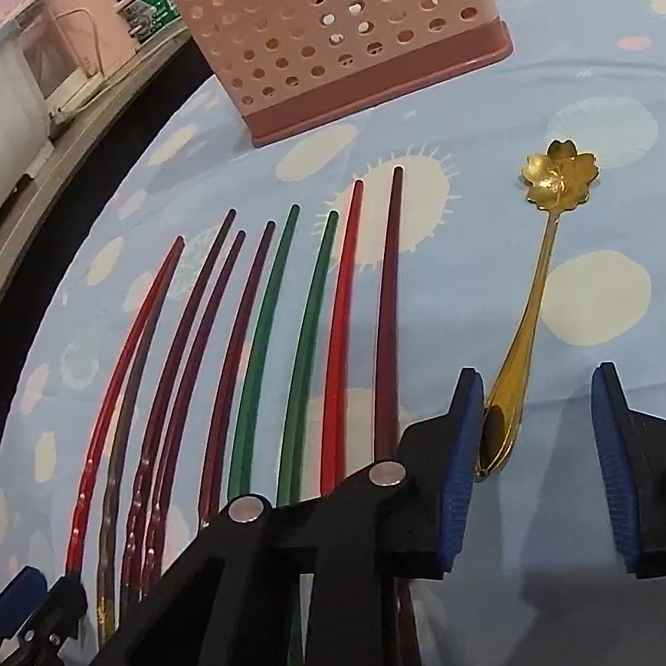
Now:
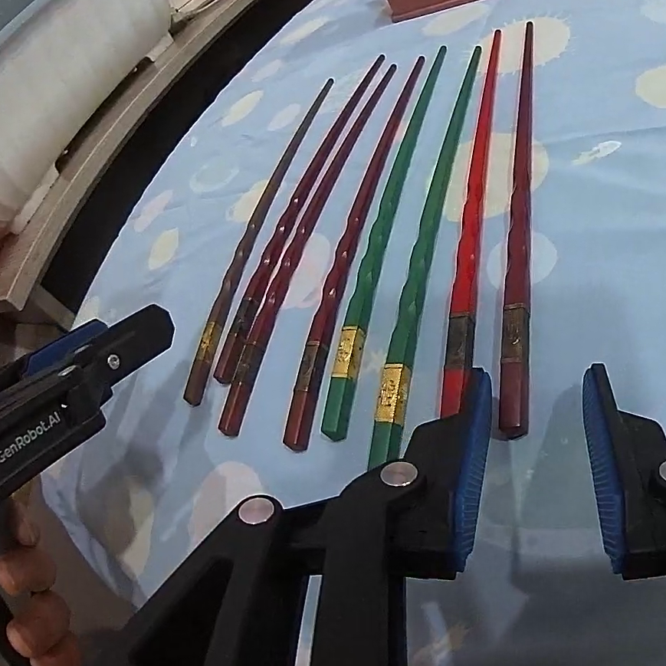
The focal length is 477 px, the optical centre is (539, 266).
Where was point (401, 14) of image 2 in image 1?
[263, 137]
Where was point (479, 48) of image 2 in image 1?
[335, 214]
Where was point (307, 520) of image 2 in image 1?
on the gripper
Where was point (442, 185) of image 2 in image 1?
[293, 479]
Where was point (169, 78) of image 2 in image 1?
[40, 211]
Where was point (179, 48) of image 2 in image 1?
[50, 170]
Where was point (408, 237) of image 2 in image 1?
hidden
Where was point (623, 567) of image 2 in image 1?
on the gripper
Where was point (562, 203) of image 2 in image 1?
hidden
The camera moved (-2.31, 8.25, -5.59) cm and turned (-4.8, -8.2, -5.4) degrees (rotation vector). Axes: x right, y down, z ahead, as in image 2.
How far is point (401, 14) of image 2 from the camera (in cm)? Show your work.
In image 1: (263, 137)
Lens distortion: too large to triangulate
Depth by eye ≈ 34.1 cm
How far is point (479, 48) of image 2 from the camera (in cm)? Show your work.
In image 1: (335, 214)
Lens distortion: too large to triangulate
Depth by eye ≈ 26.2 cm
